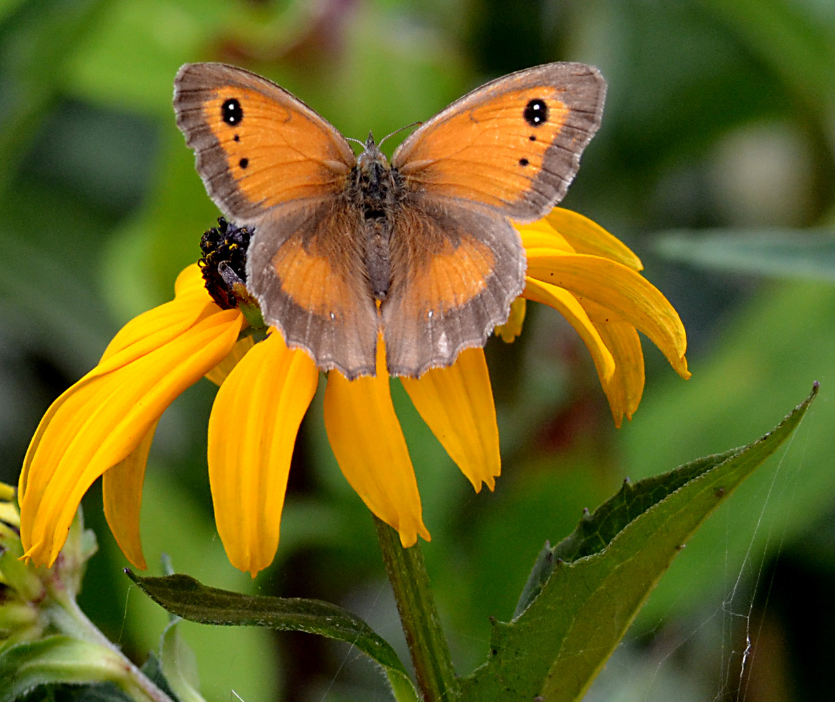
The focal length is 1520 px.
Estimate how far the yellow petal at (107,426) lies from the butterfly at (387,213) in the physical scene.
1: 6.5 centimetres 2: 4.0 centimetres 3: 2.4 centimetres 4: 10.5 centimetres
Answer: 2
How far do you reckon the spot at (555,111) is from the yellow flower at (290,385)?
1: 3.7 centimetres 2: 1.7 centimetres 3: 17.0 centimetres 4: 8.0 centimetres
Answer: 1
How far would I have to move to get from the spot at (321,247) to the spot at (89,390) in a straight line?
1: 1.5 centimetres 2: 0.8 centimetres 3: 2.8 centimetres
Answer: 3
